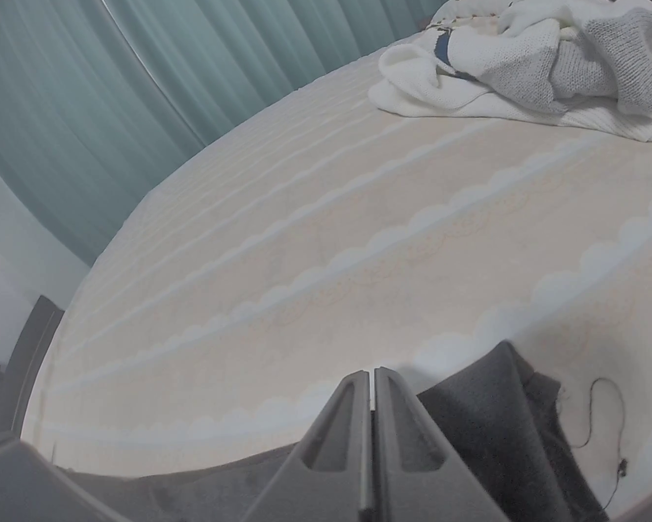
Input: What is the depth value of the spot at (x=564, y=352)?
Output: about 2.6 in
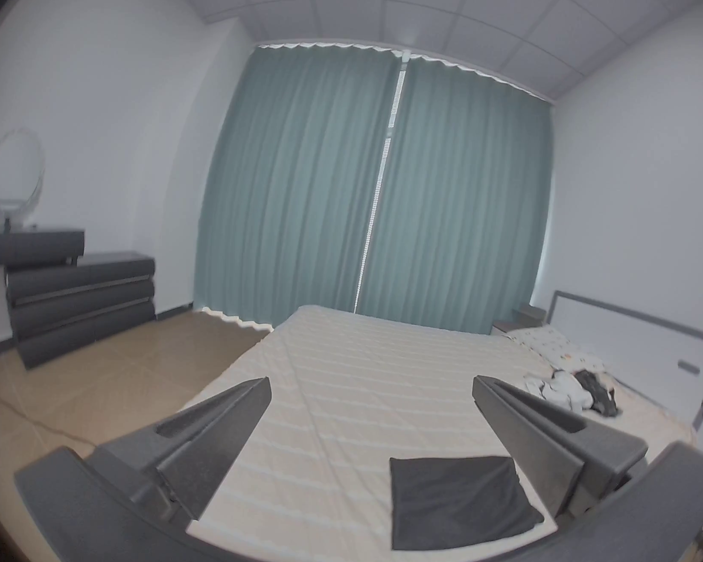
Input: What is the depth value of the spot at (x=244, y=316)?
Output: about 78.4 in
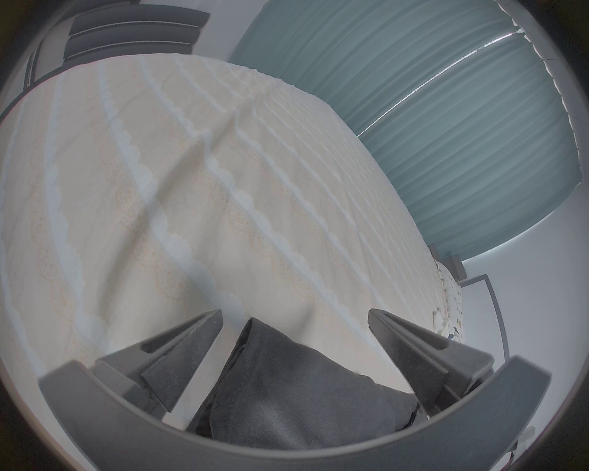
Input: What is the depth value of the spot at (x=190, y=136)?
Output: about 5.2 in
